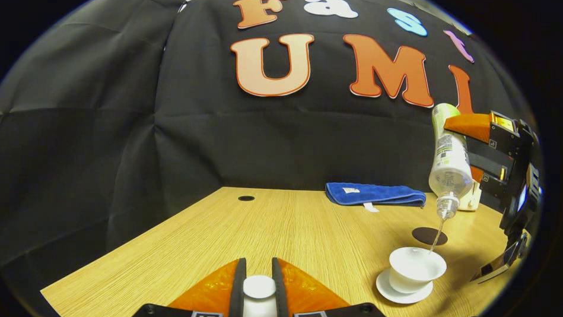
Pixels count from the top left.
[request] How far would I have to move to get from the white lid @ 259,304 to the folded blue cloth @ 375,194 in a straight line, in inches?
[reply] ~24 inches
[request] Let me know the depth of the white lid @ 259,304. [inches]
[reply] ~3 inches
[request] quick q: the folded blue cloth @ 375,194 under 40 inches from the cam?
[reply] yes
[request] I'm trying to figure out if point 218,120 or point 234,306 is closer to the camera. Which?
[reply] point 234,306
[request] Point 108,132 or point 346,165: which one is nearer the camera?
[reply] point 108,132
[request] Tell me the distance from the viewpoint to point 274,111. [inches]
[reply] ~27 inches
